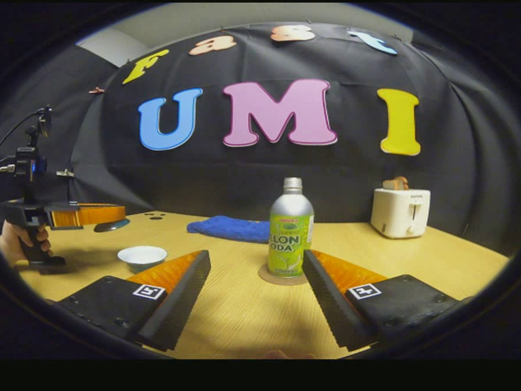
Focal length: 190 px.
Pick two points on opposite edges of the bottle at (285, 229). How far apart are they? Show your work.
Actual span ≈ 6.2 cm
Opposite edges: (269, 227), (312, 234)
Apparent span = sqrt((312 - 269)^2 + (234 - 227)^2) = 44 px
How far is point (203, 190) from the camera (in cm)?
66.0
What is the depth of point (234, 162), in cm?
61.3
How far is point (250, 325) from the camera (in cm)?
14.9
